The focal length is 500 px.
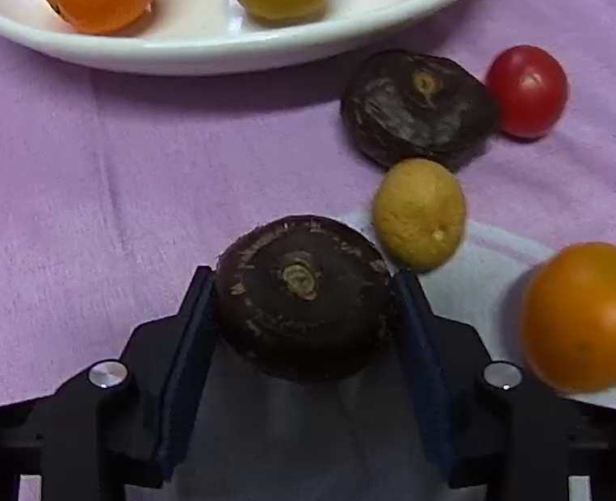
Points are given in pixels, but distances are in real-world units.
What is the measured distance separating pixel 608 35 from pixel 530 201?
0.356ft

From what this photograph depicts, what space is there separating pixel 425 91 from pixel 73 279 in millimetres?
113

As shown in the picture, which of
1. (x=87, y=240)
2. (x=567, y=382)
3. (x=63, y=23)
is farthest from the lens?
(x=63, y=23)

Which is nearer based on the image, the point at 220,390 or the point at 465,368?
the point at 465,368

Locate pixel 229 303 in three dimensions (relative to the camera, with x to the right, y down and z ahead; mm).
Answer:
(-17, 12, 107)

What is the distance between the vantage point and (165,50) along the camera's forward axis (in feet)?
0.39

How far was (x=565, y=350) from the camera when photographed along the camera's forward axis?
0.331ft

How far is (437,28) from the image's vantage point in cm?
17.3

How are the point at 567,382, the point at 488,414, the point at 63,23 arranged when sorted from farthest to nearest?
the point at 63,23 → the point at 567,382 → the point at 488,414

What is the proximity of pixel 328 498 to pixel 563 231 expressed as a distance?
10.1cm

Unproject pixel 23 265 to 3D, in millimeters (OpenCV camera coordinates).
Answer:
(-81, 7, 126)

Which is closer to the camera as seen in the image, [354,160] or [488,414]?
[488,414]

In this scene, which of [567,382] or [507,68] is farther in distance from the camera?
[507,68]

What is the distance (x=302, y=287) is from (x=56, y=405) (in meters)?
0.06

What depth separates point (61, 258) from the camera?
5.04 inches

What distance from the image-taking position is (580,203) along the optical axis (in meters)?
0.14

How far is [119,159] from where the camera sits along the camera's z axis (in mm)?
142

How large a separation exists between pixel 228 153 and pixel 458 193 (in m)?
0.07

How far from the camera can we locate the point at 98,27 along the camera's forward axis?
0.14 meters

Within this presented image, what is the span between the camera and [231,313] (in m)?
0.11

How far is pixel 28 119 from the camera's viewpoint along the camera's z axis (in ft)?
0.48

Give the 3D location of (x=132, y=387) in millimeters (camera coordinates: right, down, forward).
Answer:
(-30, 24, 79)

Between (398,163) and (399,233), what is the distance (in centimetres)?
2.7
